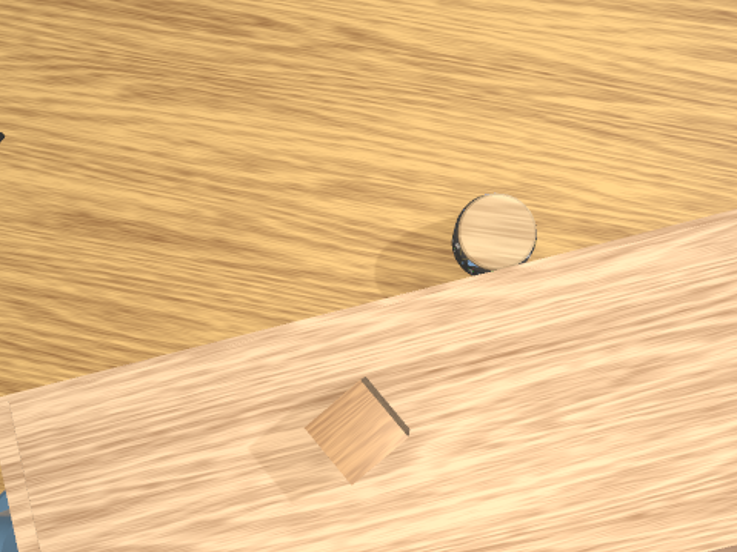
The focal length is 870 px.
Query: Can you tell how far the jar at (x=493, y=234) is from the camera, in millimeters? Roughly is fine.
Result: 735
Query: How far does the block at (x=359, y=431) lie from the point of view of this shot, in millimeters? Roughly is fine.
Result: 459
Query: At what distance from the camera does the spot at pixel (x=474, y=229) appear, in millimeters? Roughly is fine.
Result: 736
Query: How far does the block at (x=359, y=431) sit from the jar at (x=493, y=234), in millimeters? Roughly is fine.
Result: 319
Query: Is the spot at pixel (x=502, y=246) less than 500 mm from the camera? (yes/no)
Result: No
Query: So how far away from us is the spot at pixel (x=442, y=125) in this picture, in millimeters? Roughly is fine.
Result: 845
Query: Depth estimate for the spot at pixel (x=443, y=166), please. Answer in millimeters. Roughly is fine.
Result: 843
